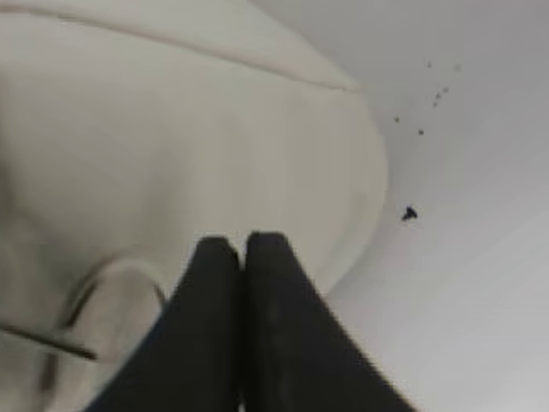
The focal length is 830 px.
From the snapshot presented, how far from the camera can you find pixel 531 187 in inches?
6.88

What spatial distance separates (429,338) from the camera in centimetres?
18.2

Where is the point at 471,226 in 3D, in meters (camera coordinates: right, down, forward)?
(0.042, 0.004, 0.179)

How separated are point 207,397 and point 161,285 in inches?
2.16

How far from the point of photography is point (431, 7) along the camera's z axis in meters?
0.188

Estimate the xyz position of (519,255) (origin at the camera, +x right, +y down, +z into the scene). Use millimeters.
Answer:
(50, 10, 174)

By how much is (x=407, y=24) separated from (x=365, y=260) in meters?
0.055

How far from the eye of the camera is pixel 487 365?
0.175 metres

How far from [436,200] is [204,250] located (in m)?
0.085

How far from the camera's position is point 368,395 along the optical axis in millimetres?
81

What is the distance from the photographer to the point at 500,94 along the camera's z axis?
18.0cm

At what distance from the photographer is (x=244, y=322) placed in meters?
0.101

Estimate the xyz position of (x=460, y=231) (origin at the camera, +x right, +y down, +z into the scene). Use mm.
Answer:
(40, 5, 181)

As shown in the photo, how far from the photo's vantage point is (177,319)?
94 mm

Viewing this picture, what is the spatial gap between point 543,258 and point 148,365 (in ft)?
0.359

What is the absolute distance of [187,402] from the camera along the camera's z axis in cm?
8.0
